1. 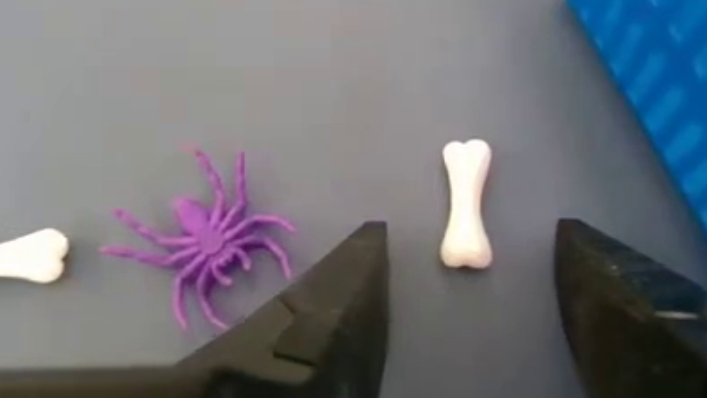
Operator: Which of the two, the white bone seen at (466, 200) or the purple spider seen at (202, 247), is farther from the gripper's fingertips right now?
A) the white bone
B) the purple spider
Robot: B
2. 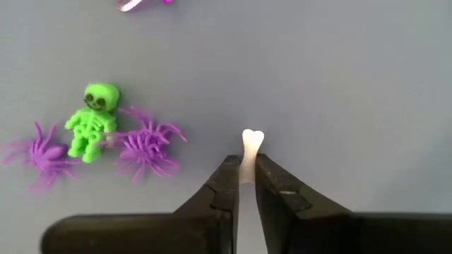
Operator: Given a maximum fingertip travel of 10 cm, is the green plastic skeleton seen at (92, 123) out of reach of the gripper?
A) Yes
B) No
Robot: B
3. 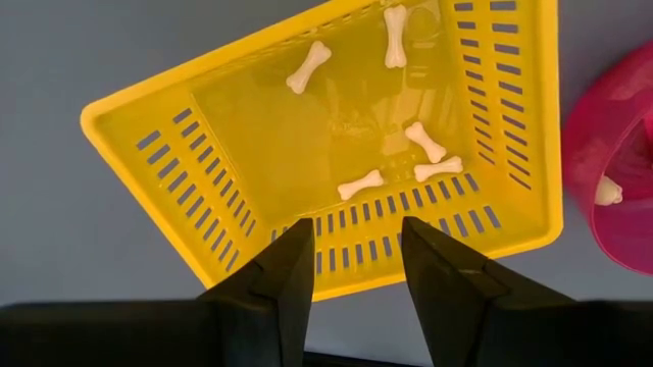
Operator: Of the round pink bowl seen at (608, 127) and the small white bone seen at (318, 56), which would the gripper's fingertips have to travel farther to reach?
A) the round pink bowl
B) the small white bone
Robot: A
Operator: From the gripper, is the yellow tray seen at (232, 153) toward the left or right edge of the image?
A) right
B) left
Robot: B
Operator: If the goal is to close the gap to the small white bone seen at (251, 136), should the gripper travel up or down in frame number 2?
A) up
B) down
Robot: A
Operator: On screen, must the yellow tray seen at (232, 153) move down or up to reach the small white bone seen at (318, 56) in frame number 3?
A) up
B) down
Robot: A
